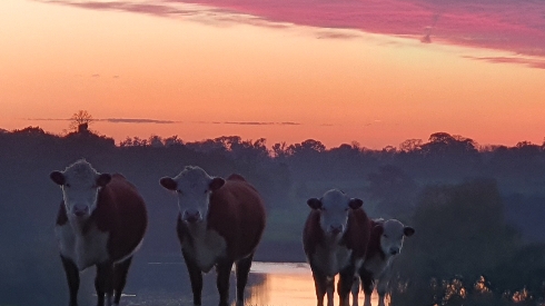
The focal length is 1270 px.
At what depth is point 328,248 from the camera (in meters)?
24.2

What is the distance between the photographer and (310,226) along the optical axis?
24.9m

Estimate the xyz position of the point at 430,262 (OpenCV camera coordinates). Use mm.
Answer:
(8415, 5789, 67404)

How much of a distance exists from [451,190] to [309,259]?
5046 cm

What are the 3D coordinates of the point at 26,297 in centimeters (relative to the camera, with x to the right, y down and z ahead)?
(-1427, 837, 7329)

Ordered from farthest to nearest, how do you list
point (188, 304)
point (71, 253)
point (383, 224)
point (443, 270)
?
1. point (443, 270)
2. point (188, 304)
3. point (383, 224)
4. point (71, 253)

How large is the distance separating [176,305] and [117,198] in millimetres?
20749

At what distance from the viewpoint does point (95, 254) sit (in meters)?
22.6

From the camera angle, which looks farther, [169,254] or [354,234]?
[169,254]

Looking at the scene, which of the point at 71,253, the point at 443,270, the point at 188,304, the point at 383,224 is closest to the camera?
the point at 71,253

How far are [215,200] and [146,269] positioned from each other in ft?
162

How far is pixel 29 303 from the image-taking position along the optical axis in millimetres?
72655

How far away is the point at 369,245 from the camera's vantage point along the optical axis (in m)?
28.4

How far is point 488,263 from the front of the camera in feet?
217

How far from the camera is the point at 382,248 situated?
92.9 ft

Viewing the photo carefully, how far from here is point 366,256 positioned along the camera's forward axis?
92.0 ft

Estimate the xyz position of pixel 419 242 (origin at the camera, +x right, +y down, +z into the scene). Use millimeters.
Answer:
(8151, 4924, 70245)

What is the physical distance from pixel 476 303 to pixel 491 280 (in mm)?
1403

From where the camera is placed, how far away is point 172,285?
63716mm

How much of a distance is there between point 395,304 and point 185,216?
4693 cm

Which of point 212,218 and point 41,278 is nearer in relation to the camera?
point 212,218

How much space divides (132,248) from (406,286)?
45365mm

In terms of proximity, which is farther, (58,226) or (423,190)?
(423,190)
